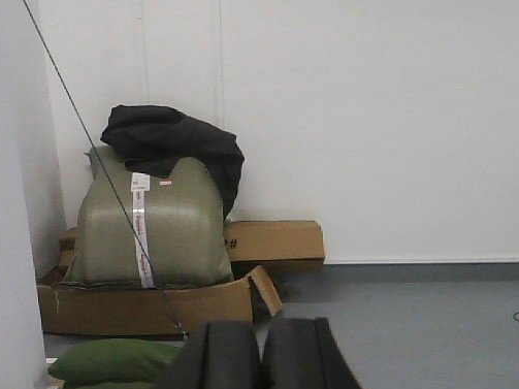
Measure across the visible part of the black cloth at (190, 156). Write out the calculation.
Actual span ≈ 61.6 cm
Opposite edges: (110, 117), (239, 180)
Span in the image = √((239 − 110)² + (180 − 117)²) = 144 px
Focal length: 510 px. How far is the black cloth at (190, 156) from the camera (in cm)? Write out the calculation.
Distance = focal length × actual span ÷ span in the image = 510 × 61.6 ÷ 144 = 218.2 cm
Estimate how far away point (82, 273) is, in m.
1.94
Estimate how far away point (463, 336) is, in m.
2.08
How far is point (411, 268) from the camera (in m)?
2.61
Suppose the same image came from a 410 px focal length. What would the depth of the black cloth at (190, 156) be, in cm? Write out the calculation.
Distance = focal length × actual span ÷ span in the image = 410 × 61.6 ÷ 144 = 175.4 cm
